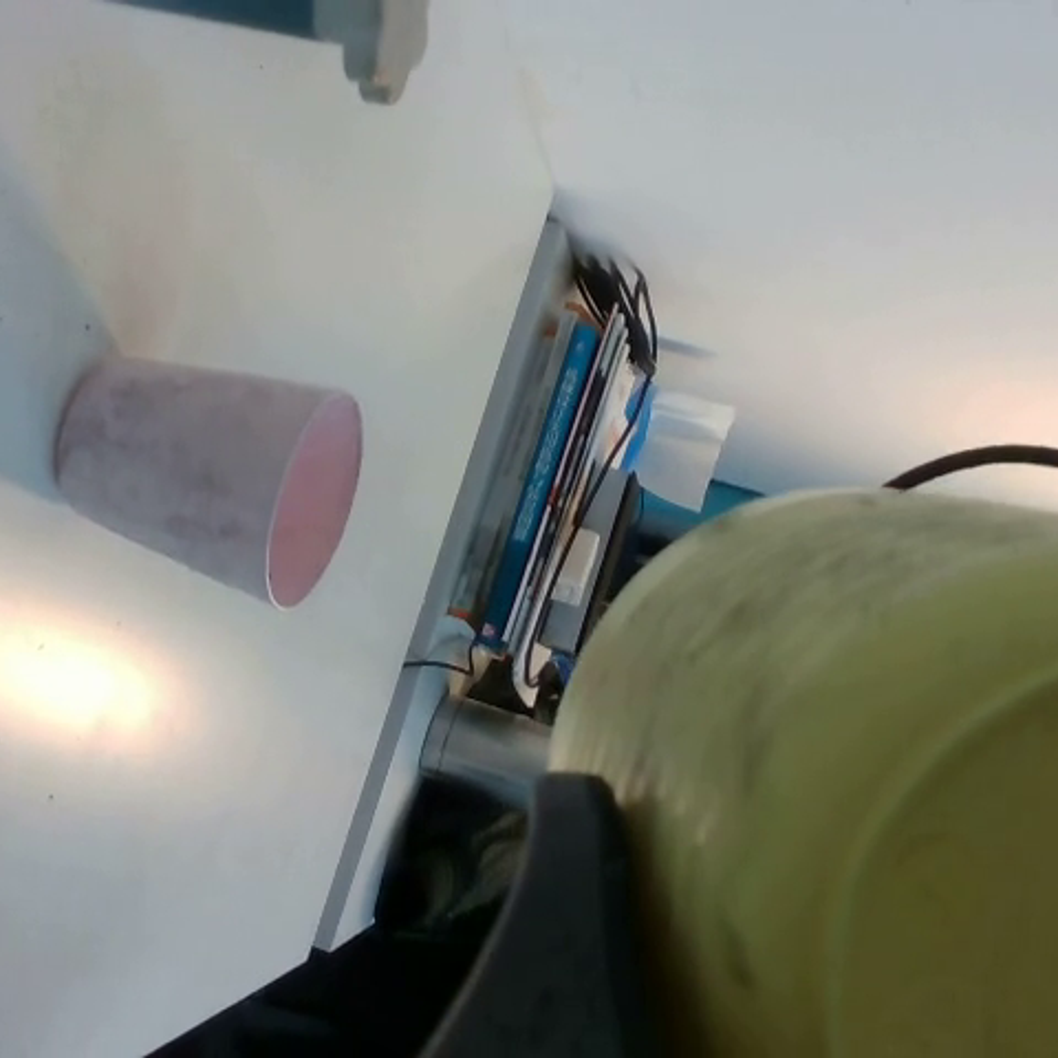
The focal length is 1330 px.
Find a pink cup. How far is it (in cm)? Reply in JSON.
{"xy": [210, 477], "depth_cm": 42.6}
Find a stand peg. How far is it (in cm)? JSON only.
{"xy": [366, 34], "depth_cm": 24.9}
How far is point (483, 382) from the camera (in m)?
1.000
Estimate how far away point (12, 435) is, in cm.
42.9
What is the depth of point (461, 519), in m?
1.030
